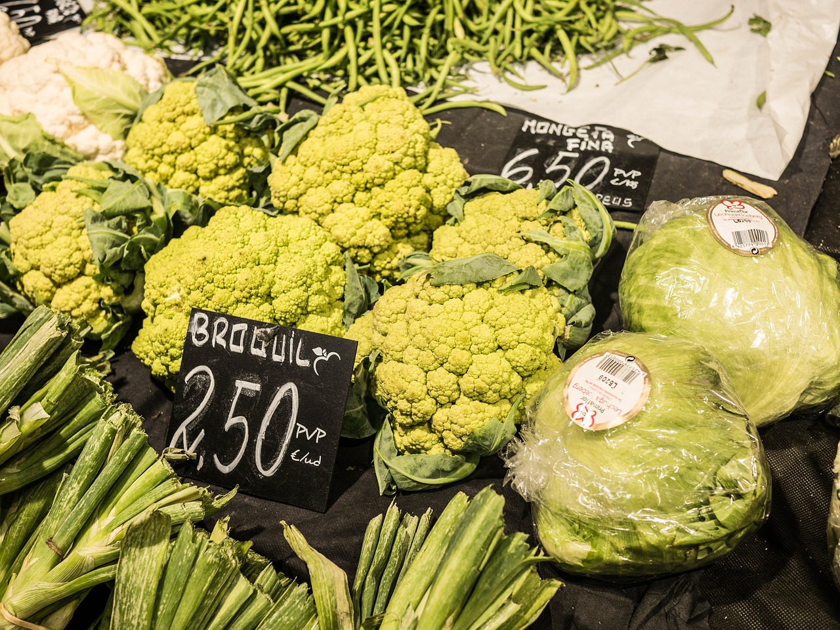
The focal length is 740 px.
1. Find the true width of the round product label at pixel (x=606, y=390). No need to be exact. Reply in plain English.
roughly 2 inches
2. Would you mind estimating how wide the green cauliflower floret at pixel (x=458, y=358) is? No need to be exact. Reply in plain English.
Around 6 inches, I'd say.
3. What distance separates the black chalkboard price sign at pixel (x=260, y=406) from the camera? No need to be exact. Reply in plain English.
Estimated at 21 inches.
4. Which of these is closer to the viewer: the green leaf on broccoli at pixel (x=415, y=465) or the round product label at pixel (x=606, y=390)? Reply in plain English.
It's the round product label.
5. What distance separates the green cauliflower floret at pixel (x=458, y=358) from the camera? No need to be exact. Reply in plain English.
It's 20 inches away.
